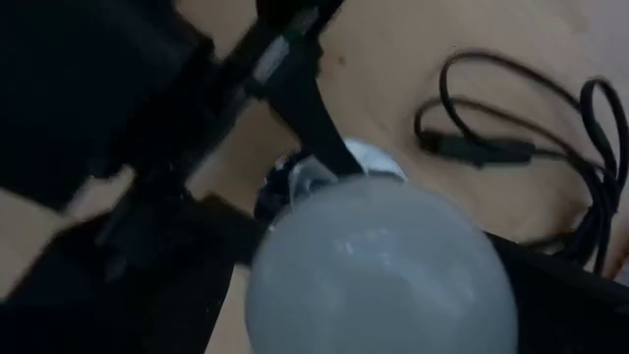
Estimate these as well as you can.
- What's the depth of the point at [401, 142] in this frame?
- roughly 200 millimetres
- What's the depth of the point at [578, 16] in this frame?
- roughly 193 millimetres
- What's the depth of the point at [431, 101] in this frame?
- roughly 196 millimetres
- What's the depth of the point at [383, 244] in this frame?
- roughly 68 millimetres
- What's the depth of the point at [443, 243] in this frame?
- roughly 70 millimetres
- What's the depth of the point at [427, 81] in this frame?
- roughly 197 millimetres
